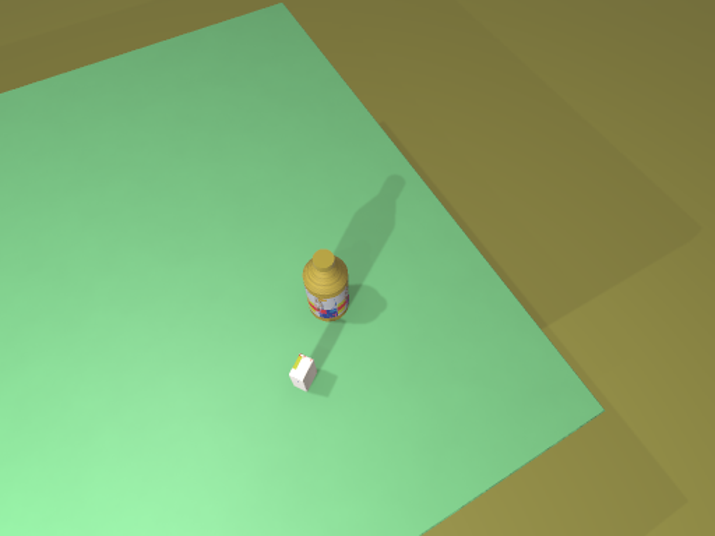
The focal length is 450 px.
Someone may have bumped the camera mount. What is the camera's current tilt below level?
roughly 62°
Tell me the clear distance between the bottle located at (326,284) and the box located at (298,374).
roughly 79 millimetres
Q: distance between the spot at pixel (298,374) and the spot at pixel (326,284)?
roughly 131 millimetres
